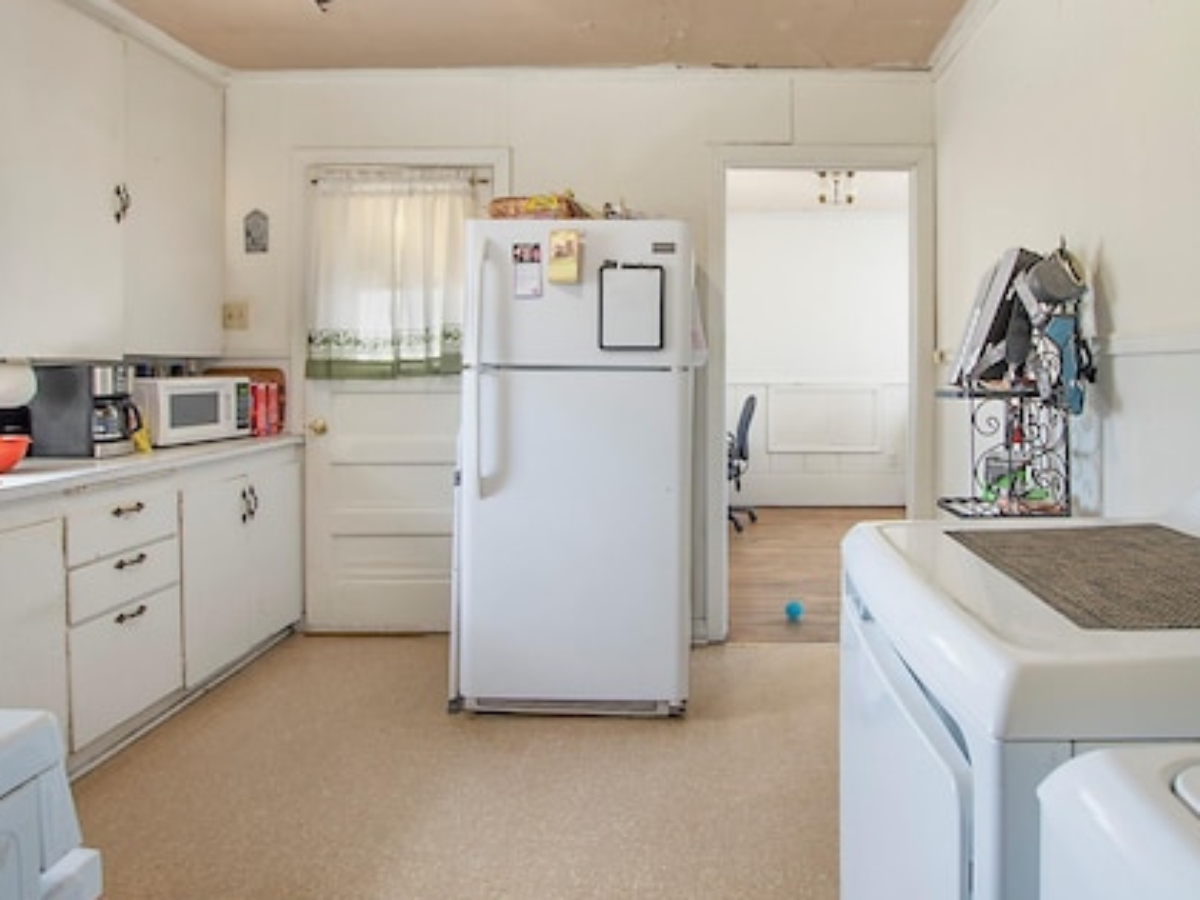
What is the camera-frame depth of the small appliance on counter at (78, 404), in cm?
239.6
